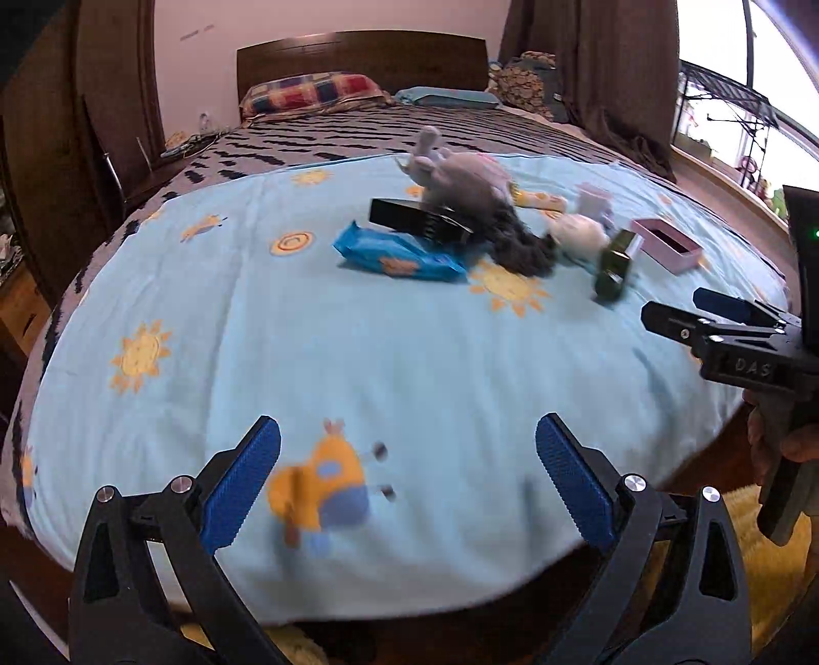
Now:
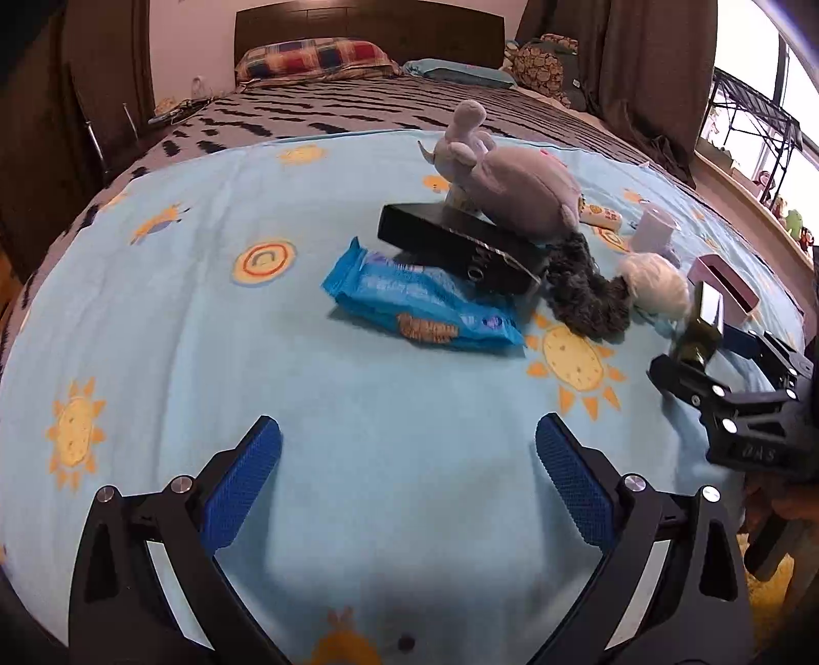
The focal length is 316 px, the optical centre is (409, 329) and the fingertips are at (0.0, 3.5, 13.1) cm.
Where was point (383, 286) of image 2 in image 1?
[371, 242]
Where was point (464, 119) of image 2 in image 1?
[425, 139]
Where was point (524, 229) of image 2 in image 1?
[468, 208]
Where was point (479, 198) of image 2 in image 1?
[439, 193]
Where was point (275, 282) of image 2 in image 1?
[301, 253]
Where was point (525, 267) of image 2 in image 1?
[459, 223]
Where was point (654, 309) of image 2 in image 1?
[580, 254]
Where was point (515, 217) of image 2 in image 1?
[461, 201]
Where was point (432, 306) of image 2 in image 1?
[401, 251]
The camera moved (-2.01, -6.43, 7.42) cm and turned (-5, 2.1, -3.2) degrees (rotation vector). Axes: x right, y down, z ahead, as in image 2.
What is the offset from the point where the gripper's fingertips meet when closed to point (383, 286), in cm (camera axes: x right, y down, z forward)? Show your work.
In image 1: (371, 242)
Lens distortion: small
With the camera's turn undone = (371, 242) rotated by (5, -2.1, 3.2) degrees = (364, 209)
Parallax in y = 209 − 286 = -77 px
Pixels from centre = 209 − 329 = -120 px
Depth = (focal length × move down − pixels from centre × move ahead) ÷ parallax = (316 × (-6.43) − (-120) × 7.42) ÷ (-77) = (-2031.88 − (-890.4)) ÷ (-77) = -1141.48 ÷ (-77) = 14.8 cm
Right of the camera = (x − centre x) × depth ÷ focal length = (383 − 409) × 14.8 ÷ 316 = -1.2 cm
Down from the camera = (y − centre y) × depth ÷ focal length = (286 − 329) × 14.8 ÷ 316 = -2.0 cm
Offset = (right, down, depth) − fingertips = (-1.2, -2.0, 14.8) − (0.0, 3.5, 13.1) = (-1.2, -5.5, 1.7) cm
If I closed now, would that point be between the fingertips? no
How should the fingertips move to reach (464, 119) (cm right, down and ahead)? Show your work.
In image 1: (425, 139)
Lens distortion: too large to triangulate
Estimated depth ≈ 17.4 cm
Right of the camera ≈ 3.6 cm
Down from the camera ≈ -14.0 cm
Offset = (right, down, depth) − fingertips = (3.6, -14.0, 17.4) − (0.0, 3.5, 13.1) = (3.6, -17.5, 4.3) cm
If I closed now, would that point be between the fingertips? no
